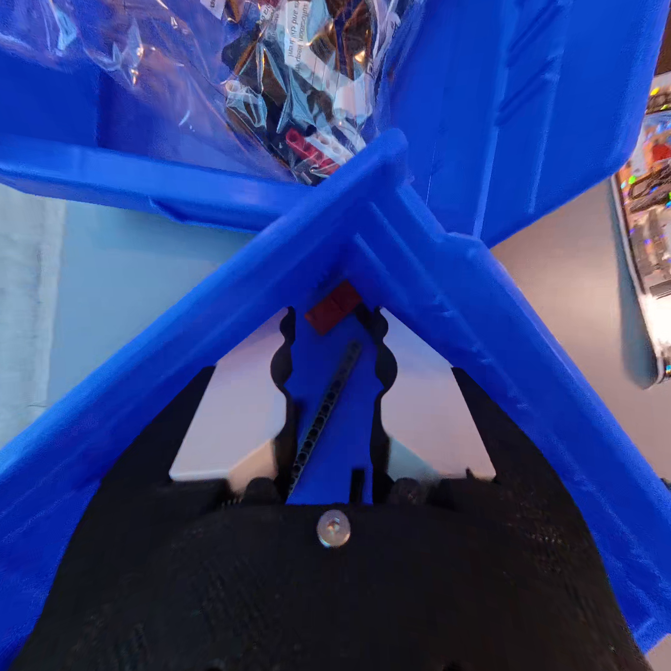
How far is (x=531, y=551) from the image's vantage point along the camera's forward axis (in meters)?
0.051

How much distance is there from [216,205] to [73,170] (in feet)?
0.170

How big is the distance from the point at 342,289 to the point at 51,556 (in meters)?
0.184

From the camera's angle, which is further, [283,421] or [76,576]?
[283,421]

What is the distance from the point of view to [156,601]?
0.137ft

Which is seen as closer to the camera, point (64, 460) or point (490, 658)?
point (490, 658)

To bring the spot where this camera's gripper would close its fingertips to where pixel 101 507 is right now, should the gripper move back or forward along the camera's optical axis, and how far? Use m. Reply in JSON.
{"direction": "back", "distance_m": 0.096}

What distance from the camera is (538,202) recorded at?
0.318ft

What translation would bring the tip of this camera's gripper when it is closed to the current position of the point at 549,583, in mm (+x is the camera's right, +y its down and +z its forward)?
(34, 54, -108)

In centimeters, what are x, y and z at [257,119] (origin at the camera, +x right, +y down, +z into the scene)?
(-3.9, -10.8, 14.0)

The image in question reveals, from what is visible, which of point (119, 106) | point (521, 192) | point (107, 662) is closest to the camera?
point (107, 662)

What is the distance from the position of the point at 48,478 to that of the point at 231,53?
187 millimetres

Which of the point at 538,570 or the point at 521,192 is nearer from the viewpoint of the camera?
the point at 538,570

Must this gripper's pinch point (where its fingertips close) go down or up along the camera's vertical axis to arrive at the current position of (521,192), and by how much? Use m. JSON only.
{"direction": "up", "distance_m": 0.038}

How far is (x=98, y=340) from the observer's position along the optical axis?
0.158 metres

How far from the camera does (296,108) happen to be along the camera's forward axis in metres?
0.137

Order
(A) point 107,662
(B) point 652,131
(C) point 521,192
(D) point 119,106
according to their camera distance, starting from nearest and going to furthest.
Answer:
1. (A) point 107,662
2. (C) point 521,192
3. (D) point 119,106
4. (B) point 652,131

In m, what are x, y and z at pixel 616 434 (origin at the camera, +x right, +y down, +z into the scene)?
(0.081, 0.029, 0.082)

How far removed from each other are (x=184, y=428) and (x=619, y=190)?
27.7 centimetres

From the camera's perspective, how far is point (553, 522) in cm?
5.5

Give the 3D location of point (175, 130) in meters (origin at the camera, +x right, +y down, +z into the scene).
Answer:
(-0.087, -0.111, 0.153)

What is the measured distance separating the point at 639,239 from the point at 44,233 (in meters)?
1.145

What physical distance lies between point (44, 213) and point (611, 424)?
44.56 inches

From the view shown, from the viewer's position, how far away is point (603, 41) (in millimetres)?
82

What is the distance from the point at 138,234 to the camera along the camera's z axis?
15.6 centimetres

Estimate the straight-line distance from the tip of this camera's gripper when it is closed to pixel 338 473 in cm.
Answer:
10.7

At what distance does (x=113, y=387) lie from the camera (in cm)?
6.8
